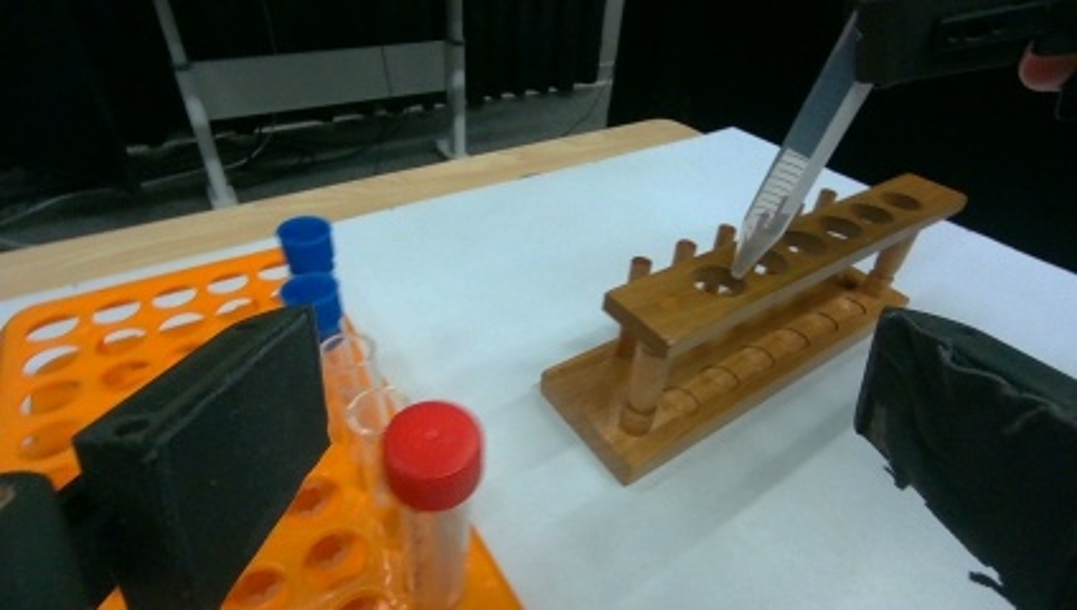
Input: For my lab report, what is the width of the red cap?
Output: 1.9 cm
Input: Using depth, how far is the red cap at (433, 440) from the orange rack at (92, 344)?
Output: 19.7 cm
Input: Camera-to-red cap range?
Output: 10.9 cm
